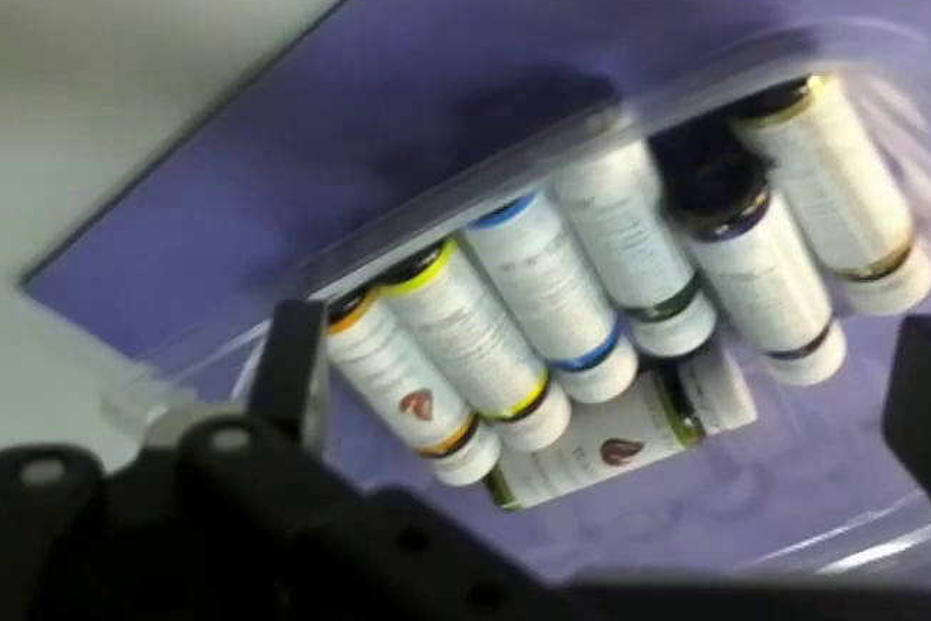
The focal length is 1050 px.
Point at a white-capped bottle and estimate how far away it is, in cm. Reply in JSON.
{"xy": [535, 267], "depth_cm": 25.1}
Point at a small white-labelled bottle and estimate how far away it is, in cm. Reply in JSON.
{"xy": [389, 372], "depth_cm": 27.5}
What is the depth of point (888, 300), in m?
0.26
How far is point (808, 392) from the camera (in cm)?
30.8
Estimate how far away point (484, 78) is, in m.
0.25
